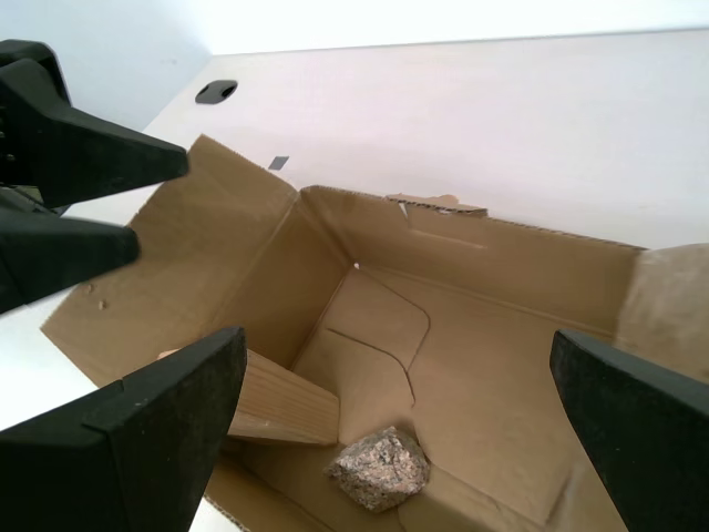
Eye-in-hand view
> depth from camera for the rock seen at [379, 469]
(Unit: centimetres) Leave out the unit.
27.0
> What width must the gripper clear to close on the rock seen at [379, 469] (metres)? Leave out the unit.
0.058
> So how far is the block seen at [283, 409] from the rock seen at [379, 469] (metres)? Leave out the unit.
0.072
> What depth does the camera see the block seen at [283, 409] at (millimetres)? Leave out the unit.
258
